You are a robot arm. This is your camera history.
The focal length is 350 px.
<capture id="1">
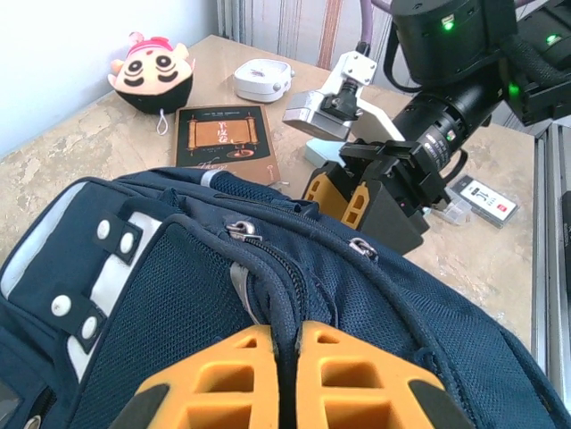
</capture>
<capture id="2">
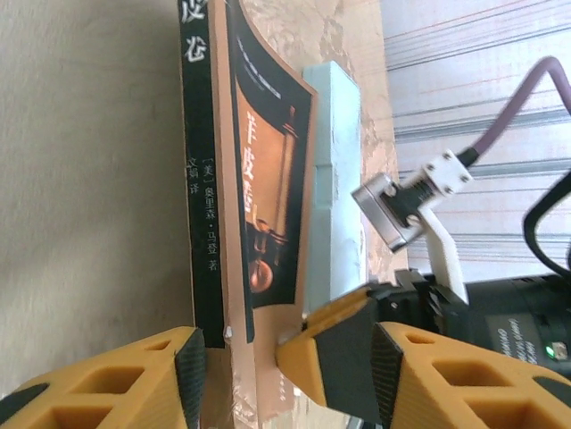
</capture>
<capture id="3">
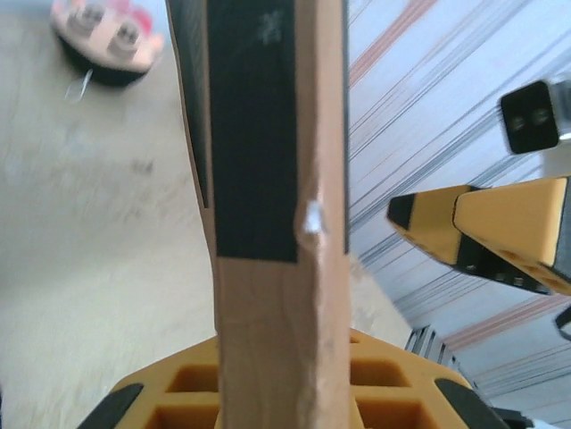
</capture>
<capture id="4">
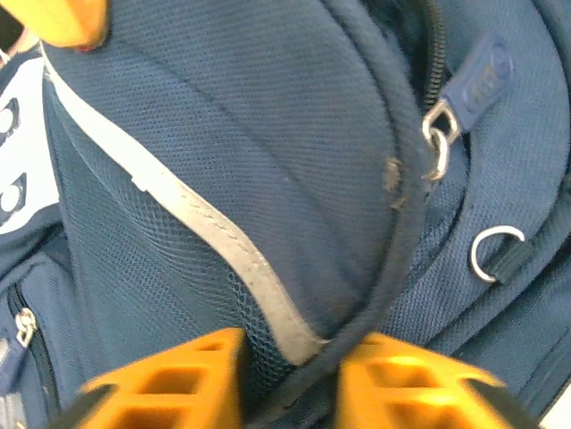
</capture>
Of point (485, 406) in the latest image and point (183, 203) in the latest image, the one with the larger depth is point (183, 203) in the latest image.
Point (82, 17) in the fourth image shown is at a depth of seventy-one millimetres.
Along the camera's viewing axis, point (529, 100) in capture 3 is one hundred ninety-six millimetres out.
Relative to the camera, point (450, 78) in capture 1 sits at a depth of two hundred thirty-eight millimetres.
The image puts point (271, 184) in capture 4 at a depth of seventy-six millimetres.
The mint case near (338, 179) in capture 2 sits two hundred sixty-nine millimetres from the camera.
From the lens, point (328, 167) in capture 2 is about two hundred sixty-two millimetres away.
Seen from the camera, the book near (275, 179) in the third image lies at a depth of forty-six millimetres.
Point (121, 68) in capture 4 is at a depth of eighty-two millimetres.
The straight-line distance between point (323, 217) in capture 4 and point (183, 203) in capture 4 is thirty-two millimetres.
